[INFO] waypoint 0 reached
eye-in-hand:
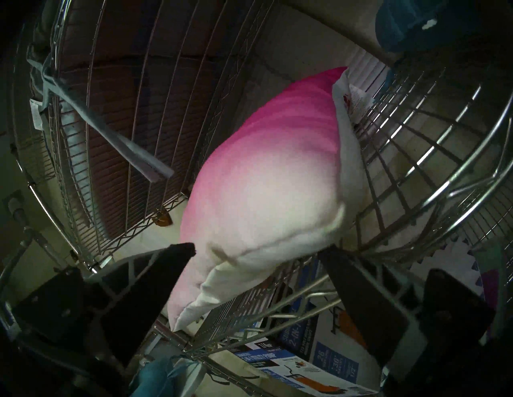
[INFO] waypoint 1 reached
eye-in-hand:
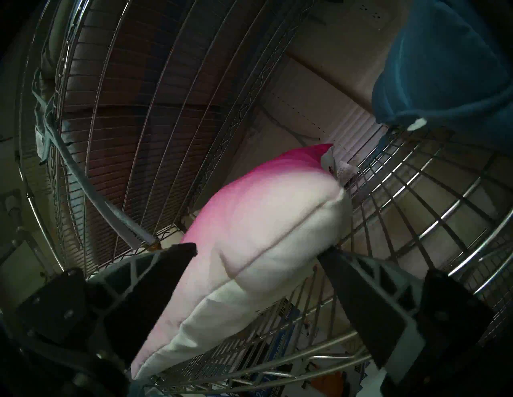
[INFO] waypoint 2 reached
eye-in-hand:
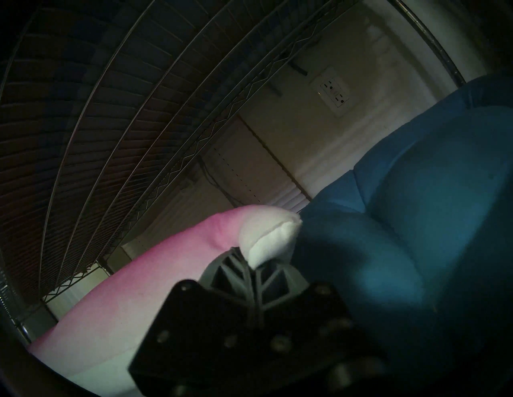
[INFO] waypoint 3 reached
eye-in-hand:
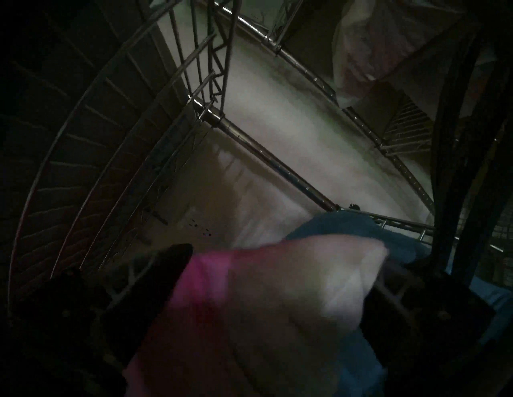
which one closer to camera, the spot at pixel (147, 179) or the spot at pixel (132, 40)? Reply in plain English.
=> It's the spot at pixel (132, 40).
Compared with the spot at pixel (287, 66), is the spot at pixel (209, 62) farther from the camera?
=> No.
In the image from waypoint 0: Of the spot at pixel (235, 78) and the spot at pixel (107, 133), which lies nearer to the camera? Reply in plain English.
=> the spot at pixel (107, 133)
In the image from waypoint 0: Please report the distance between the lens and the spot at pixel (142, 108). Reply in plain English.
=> I'd say 35.2 cm.
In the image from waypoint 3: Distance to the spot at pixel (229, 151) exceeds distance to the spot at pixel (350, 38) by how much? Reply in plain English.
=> It's 24.7 cm deeper.
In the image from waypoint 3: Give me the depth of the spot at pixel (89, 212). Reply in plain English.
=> It's roughly 18.0 cm from the lens.
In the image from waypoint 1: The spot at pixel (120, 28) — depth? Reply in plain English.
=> That's 18.3 cm.
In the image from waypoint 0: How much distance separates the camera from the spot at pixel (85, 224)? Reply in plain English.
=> Roughly 39.3 cm from the viewpoint.
